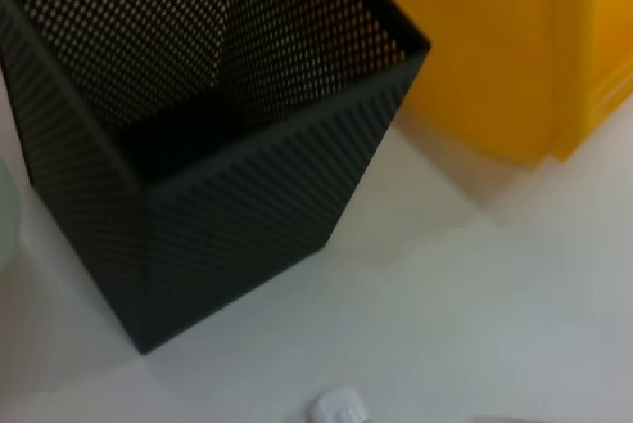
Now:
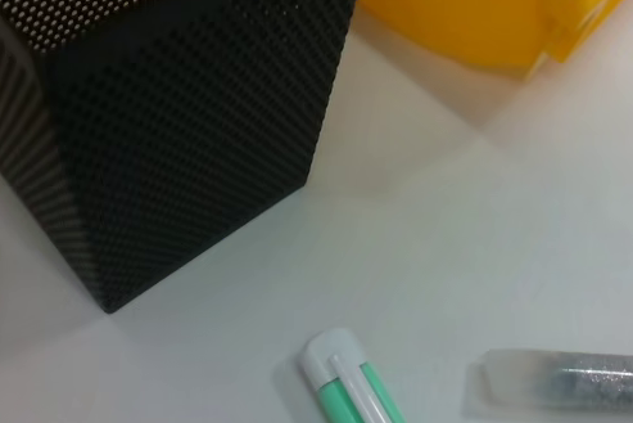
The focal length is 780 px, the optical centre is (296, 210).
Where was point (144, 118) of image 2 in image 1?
[210, 216]
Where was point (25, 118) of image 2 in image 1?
[108, 207]
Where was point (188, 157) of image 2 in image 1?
[235, 238]
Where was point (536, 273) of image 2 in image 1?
[522, 346]
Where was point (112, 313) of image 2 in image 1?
[146, 354]
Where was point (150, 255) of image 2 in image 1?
[187, 310]
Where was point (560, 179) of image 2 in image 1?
[550, 260]
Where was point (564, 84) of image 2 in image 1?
[561, 171]
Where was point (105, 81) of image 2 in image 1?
[189, 196]
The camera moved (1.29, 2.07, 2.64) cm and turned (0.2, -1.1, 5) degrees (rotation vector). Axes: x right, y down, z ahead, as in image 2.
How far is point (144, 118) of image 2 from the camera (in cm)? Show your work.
In image 1: (210, 216)
Lens distortion: small
With the camera's turn undone = (210, 216) rotated by (-0.2, 1.1, -5) degrees = (226, 226)
Parallax in y = 226 - 118 = 108 px
Pixels from centre = 226 - 210 = 16 px
Depth = (focal length × move down - pixels from centre × move ahead) / parallax = (780 × 2.07 - 16 × 2.64) / 108 = (1614.6 - 42.24) / 108 = 1572.36 / 108 = 14.6 cm
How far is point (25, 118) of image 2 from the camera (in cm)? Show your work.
In image 1: (108, 207)
Lens distortion: small
With the camera's turn undone = (108, 207) rotated by (-0.2, 1.1, -5) degrees = (124, 225)
Parallax in y = 225 - 118 = 107 px
Pixels from centre = 225 - 210 = 15 px
Depth = (focal length × move down - pixels from centre × move ahead) / parallax = (780 × 2.07 - 15 × 2.64) / 107 = (1614.6 - 39.6) / 107 = 1575 / 107 = 14.7 cm
